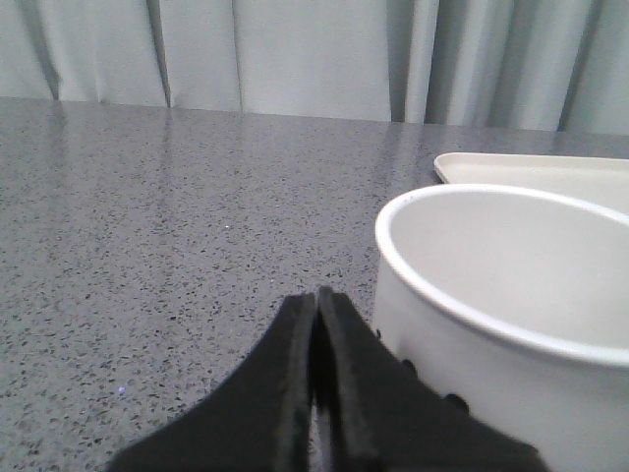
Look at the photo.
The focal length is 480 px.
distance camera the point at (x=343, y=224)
13.0 inches
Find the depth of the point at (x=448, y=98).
23.5 inches
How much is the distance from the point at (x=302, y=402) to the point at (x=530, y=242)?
5.2 inches
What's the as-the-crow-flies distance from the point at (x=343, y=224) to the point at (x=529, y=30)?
15.8 inches
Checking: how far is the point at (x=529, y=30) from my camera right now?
22.5 inches
